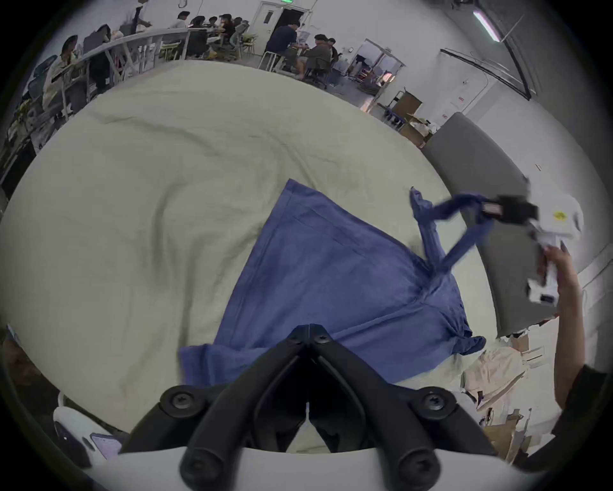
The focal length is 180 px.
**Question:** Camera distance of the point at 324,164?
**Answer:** 38.9 centimetres.

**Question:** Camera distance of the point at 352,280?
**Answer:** 26.7 centimetres.

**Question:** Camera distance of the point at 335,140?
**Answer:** 48.7 centimetres.

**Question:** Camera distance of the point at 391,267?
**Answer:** 31.8 centimetres.

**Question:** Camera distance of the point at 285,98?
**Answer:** 53.8 centimetres.

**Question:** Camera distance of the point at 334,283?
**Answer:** 25.1 centimetres.

